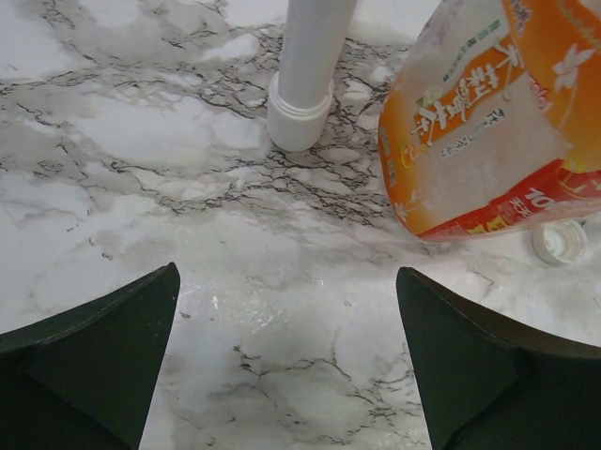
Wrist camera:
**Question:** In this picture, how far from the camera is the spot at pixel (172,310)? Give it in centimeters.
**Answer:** 14.3 centimeters

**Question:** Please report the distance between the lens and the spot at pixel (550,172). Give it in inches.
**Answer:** 4.7 inches

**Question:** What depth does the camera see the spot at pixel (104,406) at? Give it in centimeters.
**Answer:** 9.5 centimeters

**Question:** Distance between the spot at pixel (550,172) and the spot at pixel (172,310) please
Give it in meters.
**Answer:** 0.143 meters

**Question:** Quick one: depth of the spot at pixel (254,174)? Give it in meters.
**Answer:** 0.226 meters

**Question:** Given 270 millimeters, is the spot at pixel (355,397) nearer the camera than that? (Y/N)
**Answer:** Y

